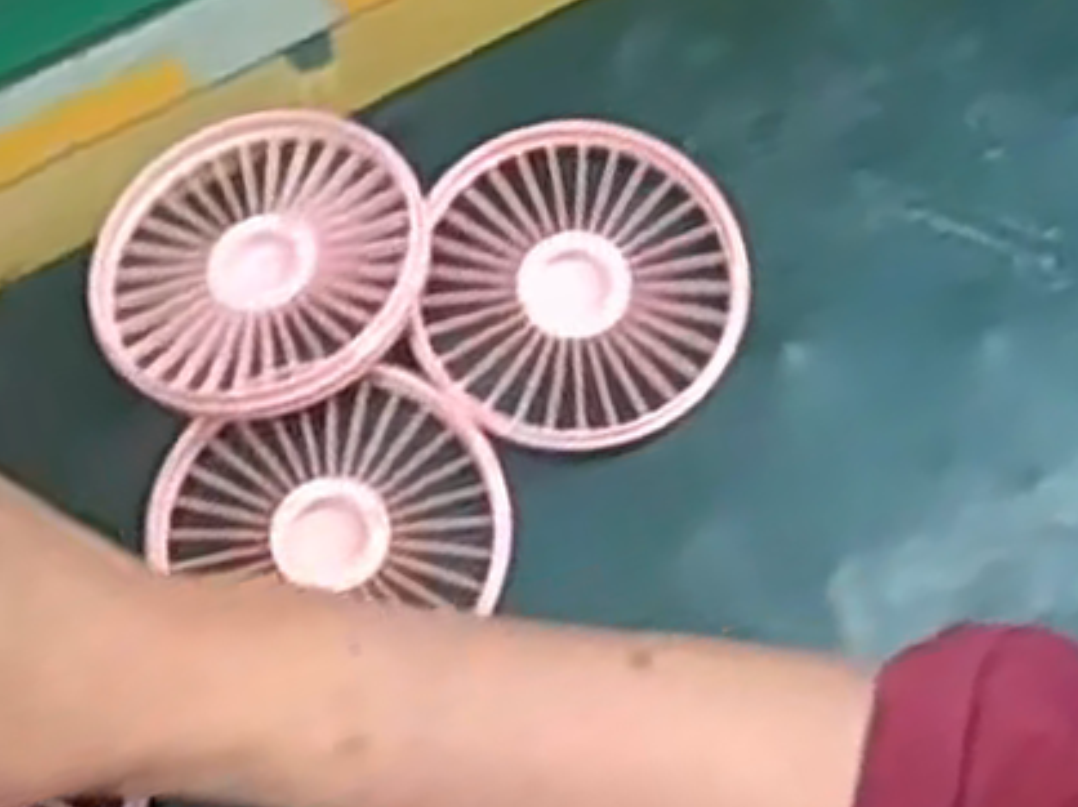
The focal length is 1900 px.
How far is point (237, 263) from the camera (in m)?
0.49
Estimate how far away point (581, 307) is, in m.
0.50
